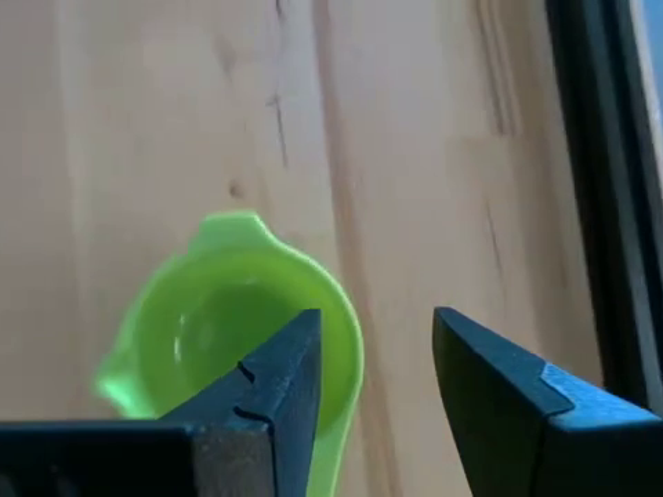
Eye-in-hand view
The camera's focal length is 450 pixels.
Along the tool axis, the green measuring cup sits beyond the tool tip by 2.5 centimeters.
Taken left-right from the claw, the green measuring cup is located 4.4 centimeters to the left.
